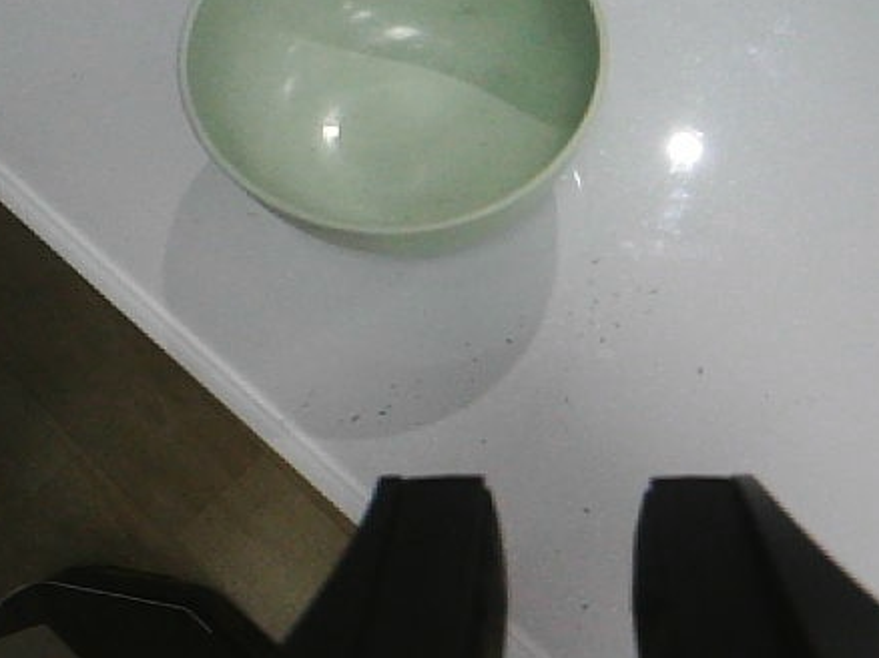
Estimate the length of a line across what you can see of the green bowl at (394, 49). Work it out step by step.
Real size: about 12.8 cm
Opposite edges: (181, 63), (599, 63)
Size in the image = 599 - 181 = 418 px
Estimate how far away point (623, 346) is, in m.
0.338
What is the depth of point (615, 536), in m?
0.313
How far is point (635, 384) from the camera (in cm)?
33.3
